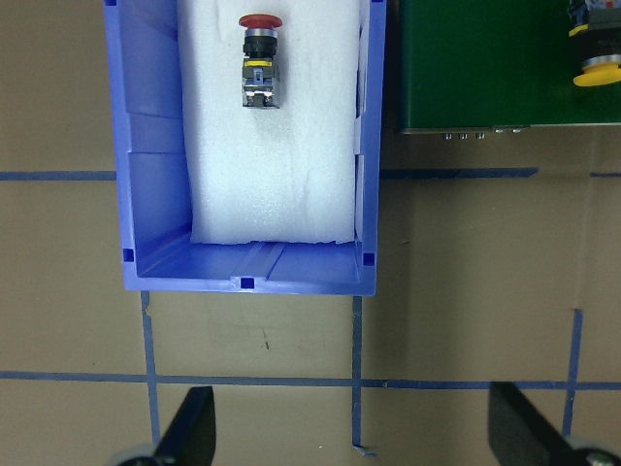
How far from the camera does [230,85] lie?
422 mm

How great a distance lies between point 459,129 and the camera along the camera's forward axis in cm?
38.0

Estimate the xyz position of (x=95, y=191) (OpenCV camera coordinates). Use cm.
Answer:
(-23.3, -4.6, 48.2)

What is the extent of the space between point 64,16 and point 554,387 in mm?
650

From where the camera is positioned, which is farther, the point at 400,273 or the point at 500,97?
the point at 400,273

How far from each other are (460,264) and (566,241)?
111 millimetres

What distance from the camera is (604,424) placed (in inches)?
19.92

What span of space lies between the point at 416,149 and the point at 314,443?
35.1 cm

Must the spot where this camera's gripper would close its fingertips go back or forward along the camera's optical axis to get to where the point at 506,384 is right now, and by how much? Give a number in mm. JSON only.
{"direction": "back", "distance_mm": 21}

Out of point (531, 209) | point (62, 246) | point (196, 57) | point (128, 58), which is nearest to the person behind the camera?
point (128, 58)

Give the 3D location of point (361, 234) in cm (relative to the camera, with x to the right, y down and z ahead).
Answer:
(3.6, 0.0, 34.0)

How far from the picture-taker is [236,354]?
0.508m

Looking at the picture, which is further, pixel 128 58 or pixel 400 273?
pixel 400 273

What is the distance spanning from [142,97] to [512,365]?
0.457m

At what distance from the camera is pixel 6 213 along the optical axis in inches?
19.33

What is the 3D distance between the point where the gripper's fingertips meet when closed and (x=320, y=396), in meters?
0.373

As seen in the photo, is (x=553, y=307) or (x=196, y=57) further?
(x=553, y=307)

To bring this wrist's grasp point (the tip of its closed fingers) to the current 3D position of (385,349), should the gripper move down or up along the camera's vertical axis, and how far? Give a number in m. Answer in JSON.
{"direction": "down", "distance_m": 0.070}

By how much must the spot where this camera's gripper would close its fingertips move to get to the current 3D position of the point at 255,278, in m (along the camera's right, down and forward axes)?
(-0.057, -0.024, 0.186)

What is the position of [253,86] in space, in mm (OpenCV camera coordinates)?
(-51, -128, 389)

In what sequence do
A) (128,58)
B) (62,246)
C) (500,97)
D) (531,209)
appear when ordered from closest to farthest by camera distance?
(128,58)
(500,97)
(531,209)
(62,246)

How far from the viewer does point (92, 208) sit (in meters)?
0.486

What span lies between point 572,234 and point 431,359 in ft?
0.652

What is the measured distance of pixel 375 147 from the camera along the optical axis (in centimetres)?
32.3

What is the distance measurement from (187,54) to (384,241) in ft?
0.873

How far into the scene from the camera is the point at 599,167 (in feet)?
1.494

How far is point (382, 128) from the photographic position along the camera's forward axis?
45.3 cm
